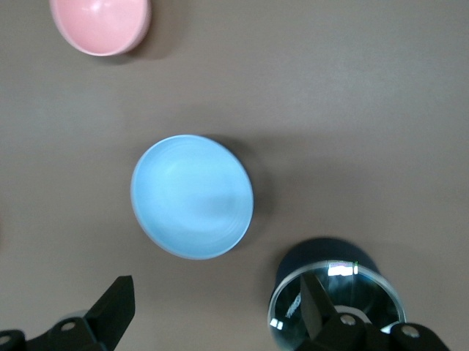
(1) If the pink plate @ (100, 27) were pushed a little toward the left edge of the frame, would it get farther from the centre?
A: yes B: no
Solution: A
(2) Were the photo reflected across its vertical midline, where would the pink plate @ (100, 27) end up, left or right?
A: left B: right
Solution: B
